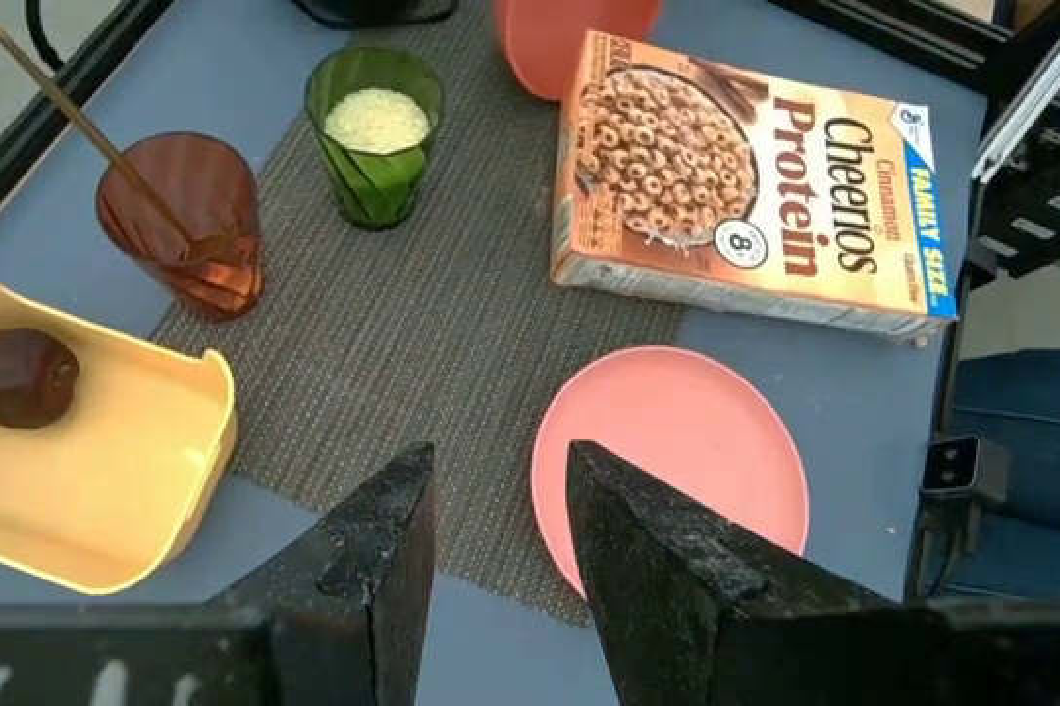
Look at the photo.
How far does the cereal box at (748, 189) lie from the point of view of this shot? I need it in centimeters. approximately 48.3 cm
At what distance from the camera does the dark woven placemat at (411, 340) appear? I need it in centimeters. approximately 46.8 cm
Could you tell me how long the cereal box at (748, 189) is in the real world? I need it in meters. approximately 0.304 m
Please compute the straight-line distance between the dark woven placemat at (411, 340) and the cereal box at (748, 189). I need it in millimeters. approximately 282 mm
